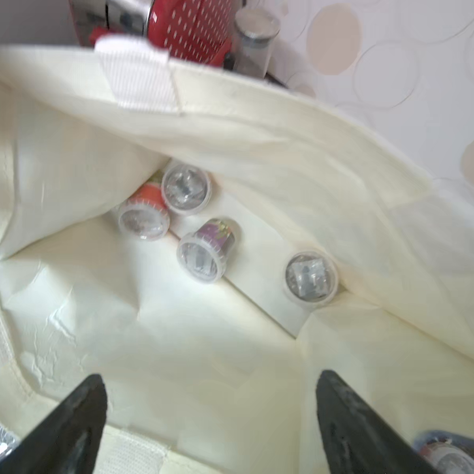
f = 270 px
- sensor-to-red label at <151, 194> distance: 35.9 centimetres
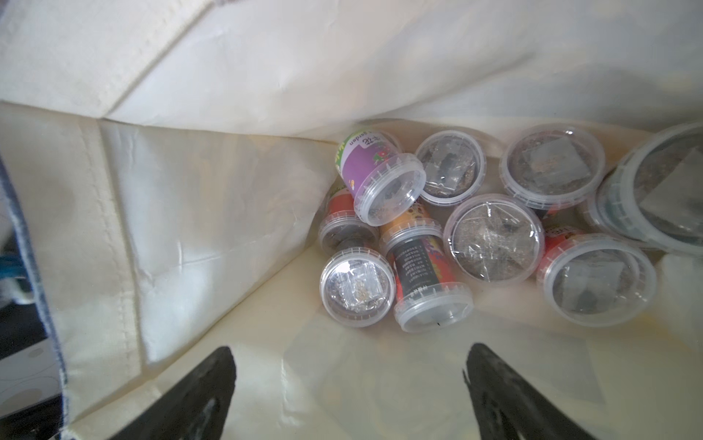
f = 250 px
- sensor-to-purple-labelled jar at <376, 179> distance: 19.5 centimetres
